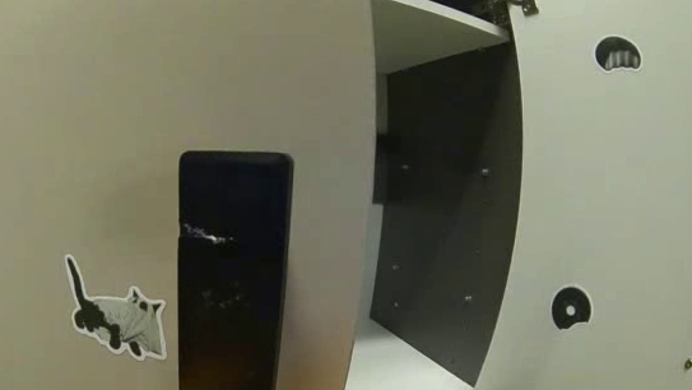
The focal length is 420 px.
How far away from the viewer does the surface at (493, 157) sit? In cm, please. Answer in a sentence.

Seen from the camera, the surface at (493, 157) lies at a depth of 40.2cm.

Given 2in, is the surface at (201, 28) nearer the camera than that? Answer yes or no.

no

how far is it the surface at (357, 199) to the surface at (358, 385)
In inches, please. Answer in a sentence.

The actual distance between the surface at (357, 199) and the surface at (358, 385) is close to 13.0in.

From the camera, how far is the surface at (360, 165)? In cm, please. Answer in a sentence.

In this image, the depth of the surface at (360, 165) is roughly 13.9cm.

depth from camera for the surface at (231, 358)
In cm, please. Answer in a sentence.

The surface at (231, 358) sits 9.4cm from the camera.

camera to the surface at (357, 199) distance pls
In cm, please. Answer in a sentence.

The range from the camera to the surface at (357, 199) is 13.9cm.

